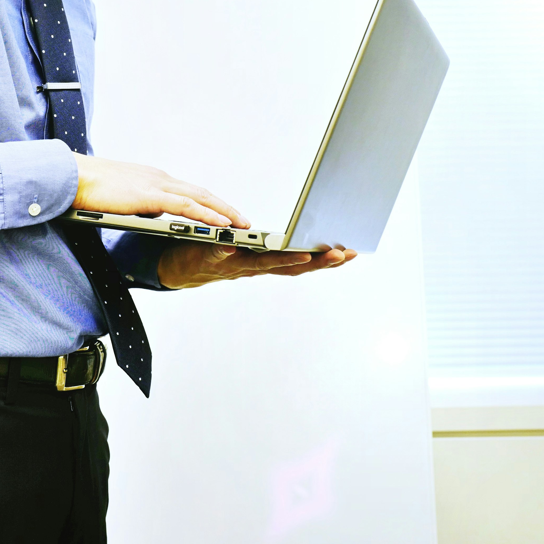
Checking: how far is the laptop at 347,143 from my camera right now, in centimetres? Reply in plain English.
Measured from the camera, the laptop at 347,143 is 71.4 centimetres away.
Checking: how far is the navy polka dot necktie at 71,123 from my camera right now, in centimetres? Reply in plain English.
Measured from the camera, the navy polka dot necktie at 71,123 is 80.5 centimetres away.
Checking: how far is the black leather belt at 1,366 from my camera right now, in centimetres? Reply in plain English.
Measured from the camera, the black leather belt at 1,366 is 71.3 centimetres away.
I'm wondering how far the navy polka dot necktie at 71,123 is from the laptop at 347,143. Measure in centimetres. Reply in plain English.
From the laptop at 347,143 to the navy polka dot necktie at 71,123 it is 29.7 centimetres.
